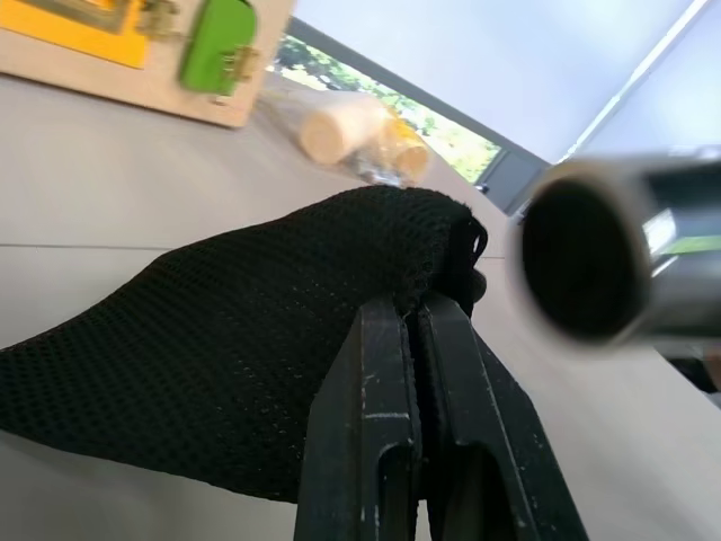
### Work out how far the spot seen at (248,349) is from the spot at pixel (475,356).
roughly 64 millimeters

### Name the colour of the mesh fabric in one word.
Black

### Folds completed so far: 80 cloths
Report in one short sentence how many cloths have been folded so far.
So far, 80 cloths have been folded.

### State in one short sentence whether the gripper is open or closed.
The gripper is closed, or nearly so, with its fingers pinching the fabric.

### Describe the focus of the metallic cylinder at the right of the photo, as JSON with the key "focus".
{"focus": "blurry"}

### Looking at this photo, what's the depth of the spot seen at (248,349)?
Approximately 114 millimeters.

